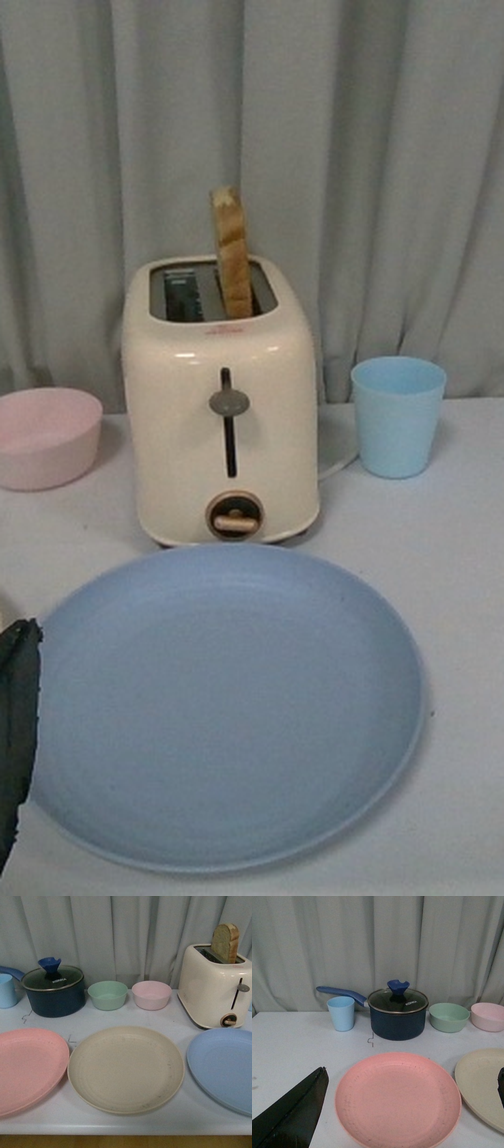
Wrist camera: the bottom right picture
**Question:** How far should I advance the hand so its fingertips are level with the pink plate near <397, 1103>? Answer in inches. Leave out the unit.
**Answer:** 7.5

